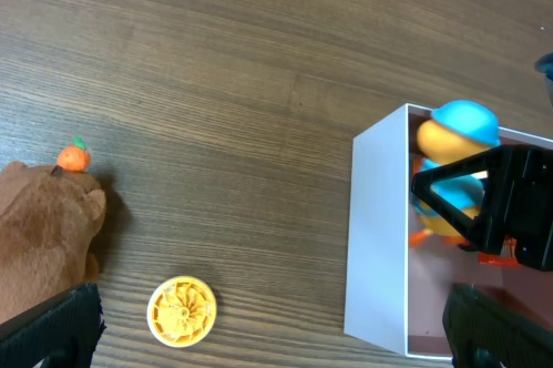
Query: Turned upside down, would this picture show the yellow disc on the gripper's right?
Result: Yes.
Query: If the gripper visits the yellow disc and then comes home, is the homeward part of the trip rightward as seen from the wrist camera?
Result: Yes.
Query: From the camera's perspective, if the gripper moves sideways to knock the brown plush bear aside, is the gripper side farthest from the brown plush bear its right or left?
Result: Right.
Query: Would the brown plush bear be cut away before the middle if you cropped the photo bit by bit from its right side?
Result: No.
